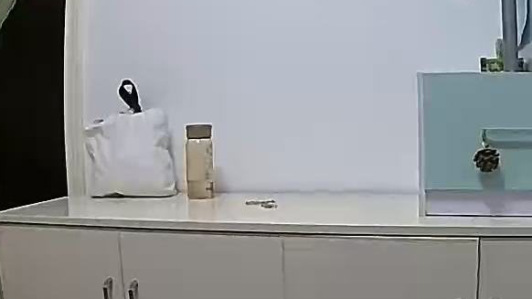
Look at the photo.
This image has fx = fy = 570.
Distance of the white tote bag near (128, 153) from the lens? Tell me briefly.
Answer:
About 148.7cm from the camera.
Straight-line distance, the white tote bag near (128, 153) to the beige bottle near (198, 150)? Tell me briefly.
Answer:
Estimated: 21.8cm.
